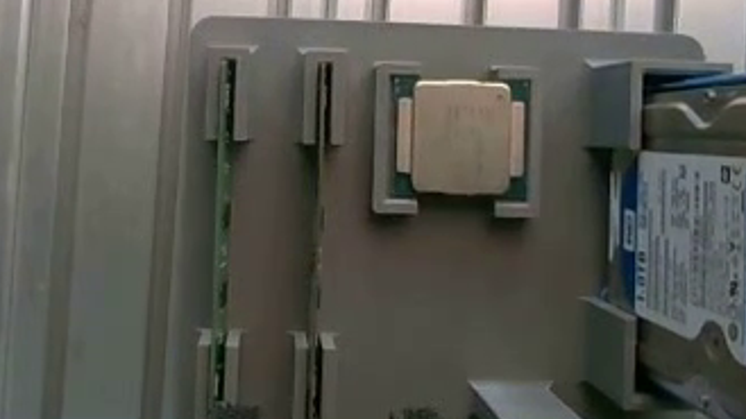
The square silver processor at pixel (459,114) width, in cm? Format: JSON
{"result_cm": 3.8}
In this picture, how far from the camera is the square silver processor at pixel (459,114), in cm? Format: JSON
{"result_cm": 34.3}
